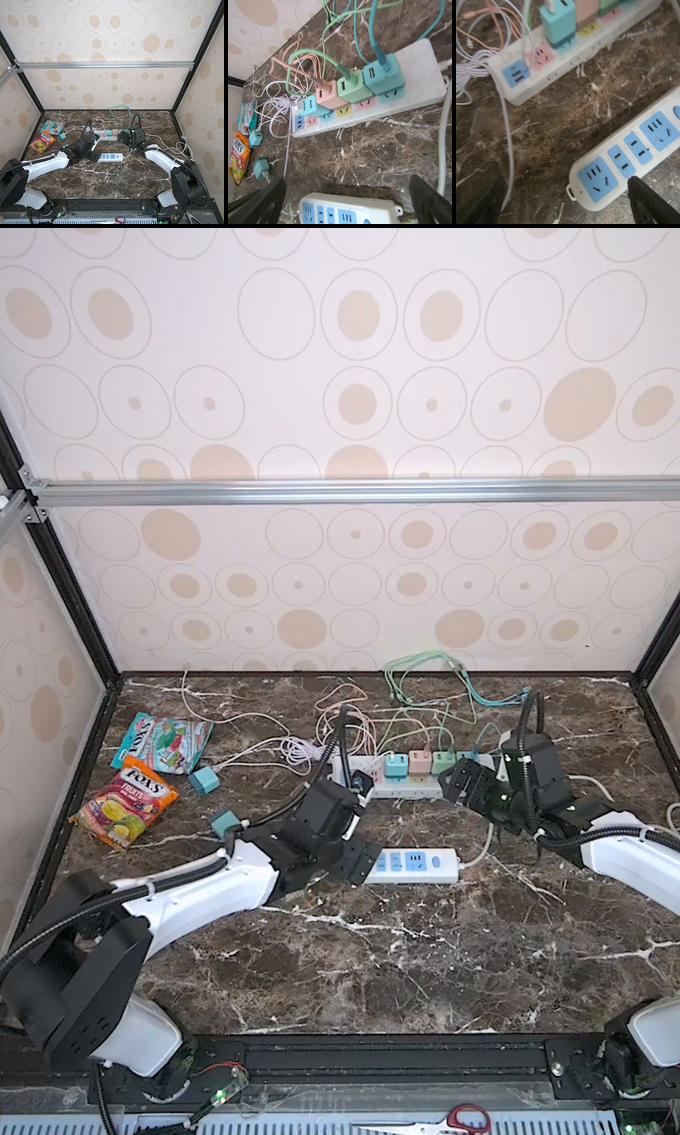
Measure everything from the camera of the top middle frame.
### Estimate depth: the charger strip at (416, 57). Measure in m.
0.157 m.

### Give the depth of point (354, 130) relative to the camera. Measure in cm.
23.7 cm.

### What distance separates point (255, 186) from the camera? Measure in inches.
17.4 in.

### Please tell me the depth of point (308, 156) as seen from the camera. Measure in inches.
12.0 in.

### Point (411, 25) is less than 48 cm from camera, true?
Yes.

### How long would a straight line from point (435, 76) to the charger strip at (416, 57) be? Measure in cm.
3.3 cm.

